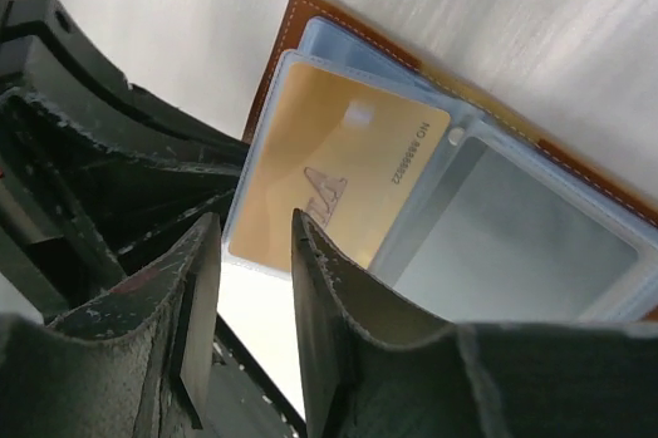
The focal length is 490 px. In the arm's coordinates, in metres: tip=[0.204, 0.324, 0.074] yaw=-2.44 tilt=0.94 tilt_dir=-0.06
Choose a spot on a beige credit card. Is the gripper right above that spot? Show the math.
Beige credit card: at (348, 148)
Going straight down, the gripper lands at: (310, 201)
Offset right in the image ≈ 0.010 m
Offset up in the image ≈ 0.020 m
Image right, in the arm's axes = (cos(yaw), sin(yaw)) = (cos(-2.44), sin(-2.44)) = (-0.764, -0.645)
Image up, in the arm's axes = (-sin(yaw), cos(yaw)) = (0.645, -0.764)
Move = offset right * image right + offset up * image up = 0.010 * (-0.764, -0.645) + 0.020 * (0.645, -0.764) = (0.005, -0.022) m
New position = tip + move = (0.204, 0.324) + (0.005, -0.022) = (0.209, 0.302) m
Distance to move = sqrt(0.005^2 + (-0.022)^2) = 0.023 m
Lined up (within 0.02 m)? 0.023 >= 0.02, so no
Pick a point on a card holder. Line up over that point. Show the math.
Card holder: at (590, 249)
Going straight down, the gripper lands at: (310, 201)
Offset right in the image ≈ 0.077 m
Offset up in the image ≈ 0.000 m
Image right, in the arm's axes = (cos(yaw), sin(yaw)) = (cos(-2.44), sin(-2.44)) = (-0.764, -0.645)
Image up, in the arm's axes = (-sin(yaw), cos(yaw)) = (0.645, -0.764)
Move = offset right * image right + offset up * image up = 0.077 * (-0.764, -0.645) + 0.000 * (0.645, -0.764) = (-0.059, -0.050) m
New position = tip + move = (0.204, 0.324) + (-0.059, -0.050) = (0.145, 0.274) m
Distance to move = sqrt((-0.059)^2 + (-0.050)^2) = 0.077 m
Lined up before the move (within 0.02 m)? 0.077 >= 0.02, so no
